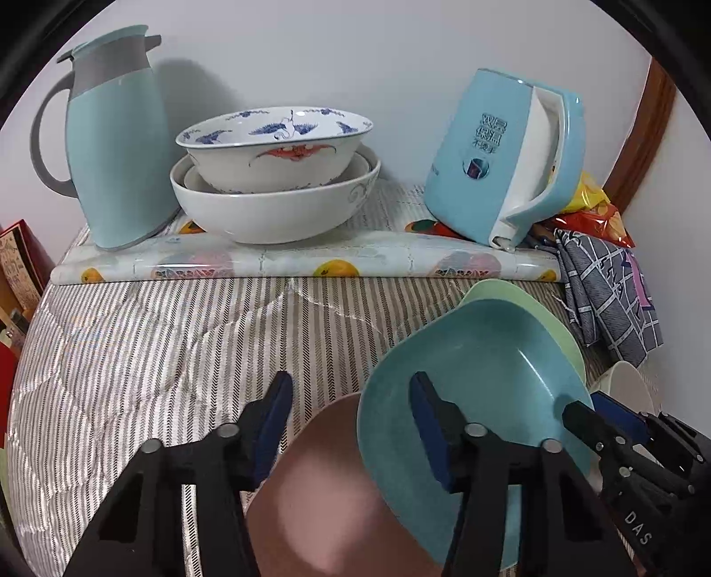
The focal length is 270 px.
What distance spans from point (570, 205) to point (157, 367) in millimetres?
518

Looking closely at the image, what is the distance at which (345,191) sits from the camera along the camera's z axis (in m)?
0.179

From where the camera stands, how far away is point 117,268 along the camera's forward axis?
18.1 centimetres

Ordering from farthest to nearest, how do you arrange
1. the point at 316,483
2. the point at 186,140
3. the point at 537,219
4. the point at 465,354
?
the point at 537,219
the point at 186,140
the point at 465,354
the point at 316,483

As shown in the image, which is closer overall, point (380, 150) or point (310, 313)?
point (310, 313)

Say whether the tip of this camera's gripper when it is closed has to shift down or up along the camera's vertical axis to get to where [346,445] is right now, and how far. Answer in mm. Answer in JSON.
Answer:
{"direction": "down", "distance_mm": 39}

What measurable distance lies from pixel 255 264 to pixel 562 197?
0.262 meters

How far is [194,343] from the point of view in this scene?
6.97 inches

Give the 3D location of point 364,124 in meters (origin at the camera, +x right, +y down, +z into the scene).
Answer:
(0.012, -0.174, 0.215)

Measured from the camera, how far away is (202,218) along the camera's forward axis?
0.173m

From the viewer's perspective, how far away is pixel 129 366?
0.504 ft

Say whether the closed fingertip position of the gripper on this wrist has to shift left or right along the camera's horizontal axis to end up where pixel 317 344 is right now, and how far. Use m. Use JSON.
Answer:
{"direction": "left", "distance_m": 0.023}

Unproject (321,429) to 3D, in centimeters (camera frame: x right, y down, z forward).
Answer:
(-1.6, 6.4, 13.4)

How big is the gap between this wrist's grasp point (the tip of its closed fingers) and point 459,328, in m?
0.068

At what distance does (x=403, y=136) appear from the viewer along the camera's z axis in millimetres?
309

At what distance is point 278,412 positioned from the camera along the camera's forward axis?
0.306ft

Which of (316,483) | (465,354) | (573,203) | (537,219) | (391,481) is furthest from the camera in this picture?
(573,203)

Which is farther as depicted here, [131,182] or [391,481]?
[131,182]

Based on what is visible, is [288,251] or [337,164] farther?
[288,251]

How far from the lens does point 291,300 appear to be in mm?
209

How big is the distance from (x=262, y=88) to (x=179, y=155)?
0.411 feet

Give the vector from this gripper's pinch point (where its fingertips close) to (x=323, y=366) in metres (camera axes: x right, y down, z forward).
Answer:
(-0.019, 0.005, 0.051)

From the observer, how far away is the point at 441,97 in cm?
26.3

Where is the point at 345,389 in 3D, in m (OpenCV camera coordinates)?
(-0.004, 0.054, 0.175)

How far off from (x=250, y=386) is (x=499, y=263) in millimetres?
244

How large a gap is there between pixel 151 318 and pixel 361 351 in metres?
0.172

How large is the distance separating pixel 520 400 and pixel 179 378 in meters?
0.224
